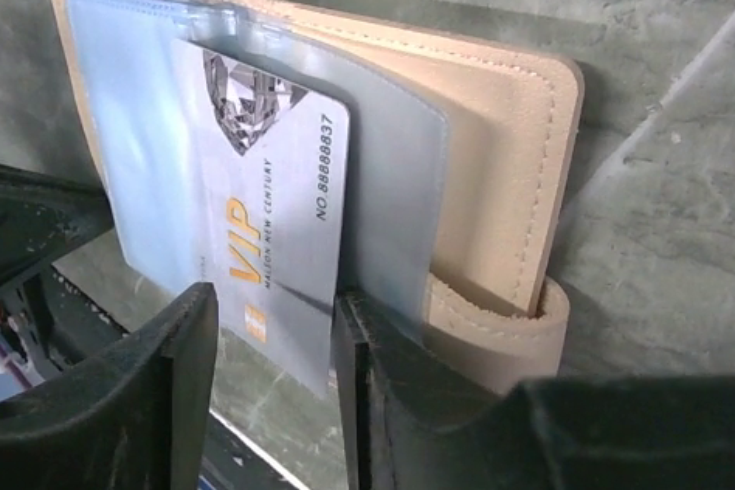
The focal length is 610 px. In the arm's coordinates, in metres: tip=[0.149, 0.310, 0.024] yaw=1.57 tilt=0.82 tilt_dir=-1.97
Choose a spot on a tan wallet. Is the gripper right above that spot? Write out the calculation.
Tan wallet: pixel (493, 310)
Spot straight below the gripper: (293, 286)
Error right in the image ≈ 0.049 m
Error up in the image ≈ 0.020 m (as if seen from straight overhead; perspective puts the point's pixel below the landing spot)
Image right, in the arm's axes = (cos(yaw), sin(yaw)) = (cos(1.57), sin(1.57)) = (0.001, 1.000)
Image up, in the arm's axes = (-sin(yaw), cos(yaw)) = (-1.000, 0.001)
Move = error right × image right + error up × image up = 0.049 × (0.001, 1.000) + 0.020 × (-1.000, 0.001) = (-0.020, 0.049) m
Target = tip + move = (0.149, 0.310) + (-0.020, 0.049) = (0.129, 0.359) m
Length of the move = √((-0.020)² + 0.049²) = 0.053 m
Lined up (within 0.02 m)? 0.053 ≥ 0.02, so no
